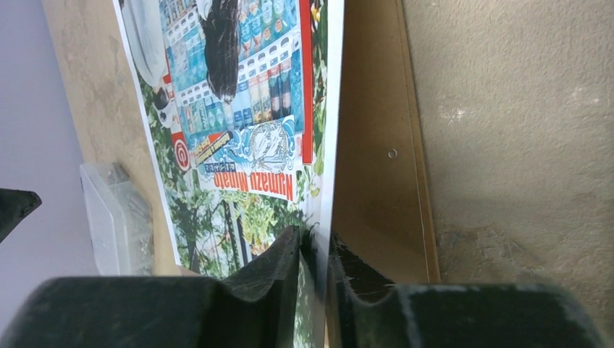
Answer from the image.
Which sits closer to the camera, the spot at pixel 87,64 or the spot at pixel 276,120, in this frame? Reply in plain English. The spot at pixel 276,120 sits closer.
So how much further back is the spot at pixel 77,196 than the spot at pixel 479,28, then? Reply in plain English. 0.531 m more distance.
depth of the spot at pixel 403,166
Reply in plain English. That's 0.135 m.
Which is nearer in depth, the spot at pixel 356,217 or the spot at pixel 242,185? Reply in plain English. I'd say the spot at pixel 356,217.
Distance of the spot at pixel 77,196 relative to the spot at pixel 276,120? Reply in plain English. Close to 0.660 m.
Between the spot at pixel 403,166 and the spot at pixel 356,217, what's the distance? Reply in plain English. roughly 0.038 m
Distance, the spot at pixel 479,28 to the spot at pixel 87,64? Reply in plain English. approx 0.531 m
